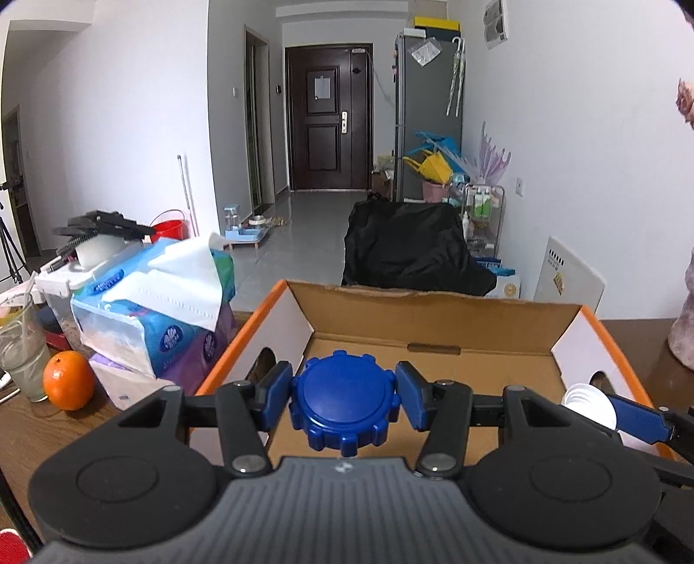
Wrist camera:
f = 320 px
Of the surface at 468,163 and the surface at 496,202, which one is farther from the camera?
Answer: The surface at 468,163.
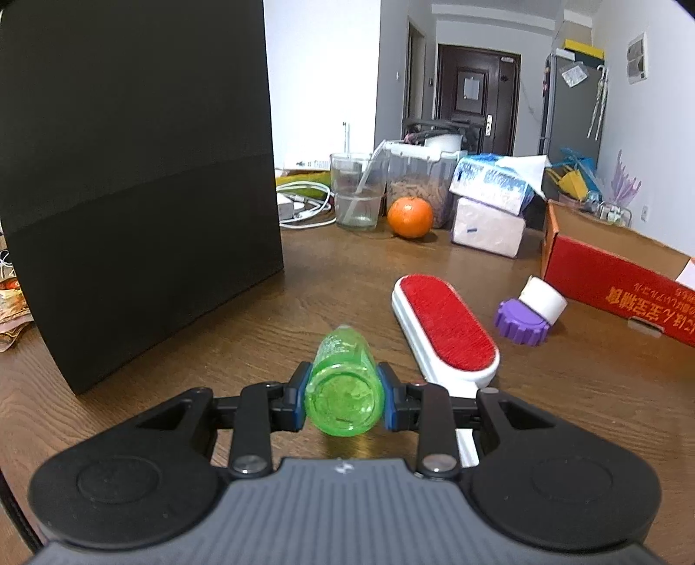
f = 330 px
Of the surface at 528,271 and the surface at 164,205, which one is farther from the camera?
Answer: The surface at 528,271.
